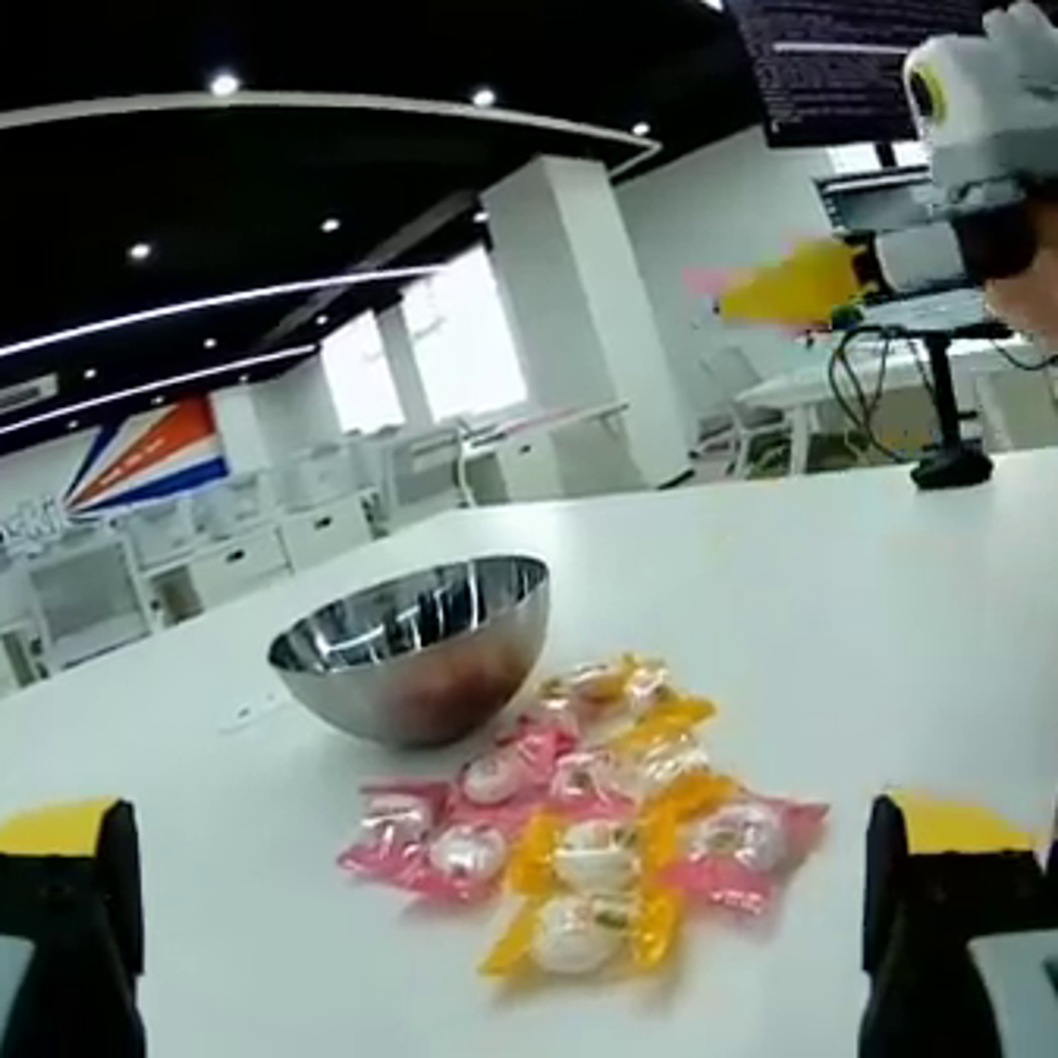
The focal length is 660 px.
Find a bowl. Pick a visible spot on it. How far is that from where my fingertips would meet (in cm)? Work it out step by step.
Where the fingertips would meet: pixel (491, 749), depth: about 12.4 cm
Bowl: pixel (412, 660), depth: about 35.4 cm
Ahead = object depth - fingertip depth = 35.4 - 12.4 = 23.0 cm
Right of the fingertips: about -4.7 cm
Down from the fingertips: about 4.1 cm
Distance = sqrt(ahead^2 + right^2 + down^2) = sqrt(23.0^2 + (-4.7)^2 + 4.1^2) = 23.8 cm
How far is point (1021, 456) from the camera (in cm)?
60.1
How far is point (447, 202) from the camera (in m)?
5.106
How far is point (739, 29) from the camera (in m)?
0.701
